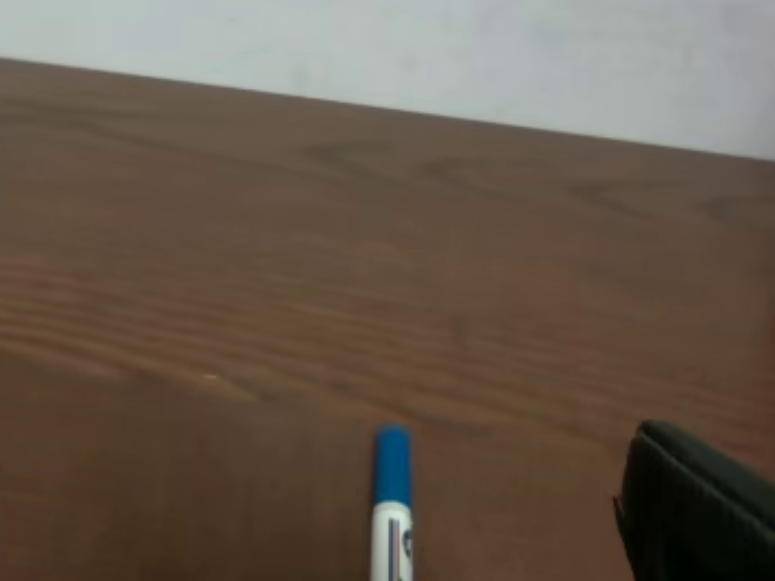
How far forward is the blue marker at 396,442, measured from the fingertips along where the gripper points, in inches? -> approximately 5.8 inches
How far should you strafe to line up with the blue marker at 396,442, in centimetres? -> right: 4.4 centimetres
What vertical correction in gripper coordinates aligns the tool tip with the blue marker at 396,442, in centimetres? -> down: 14.4 centimetres
